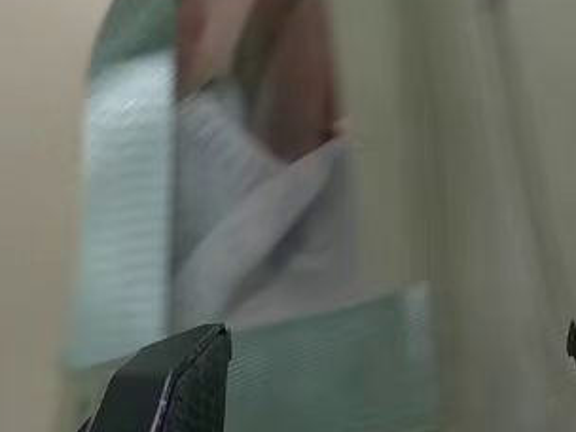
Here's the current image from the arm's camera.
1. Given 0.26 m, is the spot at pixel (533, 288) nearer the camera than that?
yes
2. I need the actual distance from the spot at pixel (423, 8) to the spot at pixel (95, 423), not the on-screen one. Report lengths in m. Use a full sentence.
Measured in 3D, the distance from the spot at pixel (423, 8) to the spot at pixel (95, 423) is 0.098 m.
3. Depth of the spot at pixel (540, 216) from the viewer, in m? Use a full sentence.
Along the camera's viewing axis, the spot at pixel (540, 216) is 0.119 m out.
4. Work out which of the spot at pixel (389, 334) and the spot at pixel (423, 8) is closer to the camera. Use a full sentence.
In the depth comparison of the spot at pixel (389, 334) and the spot at pixel (423, 8), the closer one is the spot at pixel (389, 334).
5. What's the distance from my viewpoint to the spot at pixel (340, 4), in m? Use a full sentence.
The distance from the camera to the spot at pixel (340, 4) is 0.144 m.
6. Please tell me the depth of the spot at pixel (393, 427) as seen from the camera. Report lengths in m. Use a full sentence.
The estimated depth of the spot at pixel (393, 427) from the camera is 0.106 m.
